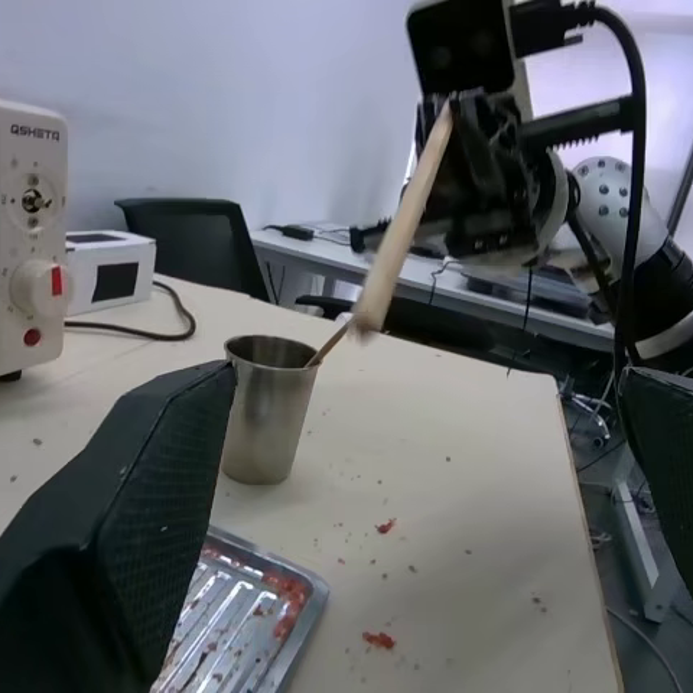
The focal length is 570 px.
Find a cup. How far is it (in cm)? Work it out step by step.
Pixel: (273, 378)
Edge pixels: (266, 483), (272, 337)
Span in the image = √((272 - 266)² + (483 - 337)²) = 146 px
Actual span ≈ 9.6 cm
Distance from the camera = focal length × actual span / span in the image = 570 × 9.6 / 146 = 37.5 cm
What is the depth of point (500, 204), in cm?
23.2
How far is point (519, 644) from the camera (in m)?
0.285
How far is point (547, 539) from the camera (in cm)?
38.0
